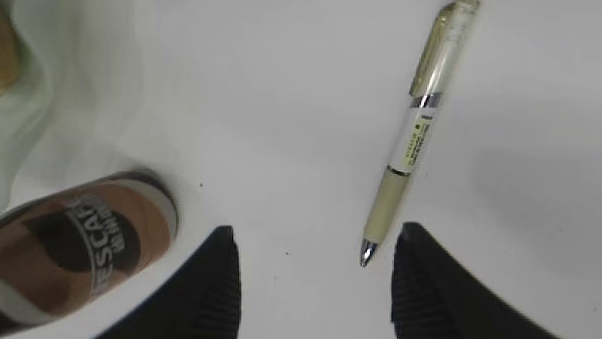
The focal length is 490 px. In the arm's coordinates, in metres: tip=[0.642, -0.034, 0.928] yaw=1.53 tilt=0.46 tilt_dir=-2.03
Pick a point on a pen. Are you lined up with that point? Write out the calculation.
Pen: at (420, 118)
Going straight down, the gripper lands at: (414, 131)
Error right in the picture: about 0.003 m
Error up in the picture: about 0.007 m
Picture right, in the arm's axes = (cos(yaw), sin(yaw)) = (cos(1.53), sin(1.53)) = (0.041, 0.999)
Picture up, in the arm's axes = (-sin(yaw), cos(yaw)) = (-0.999, 0.041)
Move = error right * picture right + error up * picture up = 0.003 * (0.041, 0.999) + 0.007 * (-0.999, 0.041) = (-0.007, 0.003) m
New position = tip + move = (0.642, -0.034) + (-0.007, 0.003) = (0.635, -0.031) m
Length of the move = sqrt((-0.007)^2 + 0.003^2) = 0.008 m
Lined up (within 0.02 m)? 0.008 < 0.02, so yes
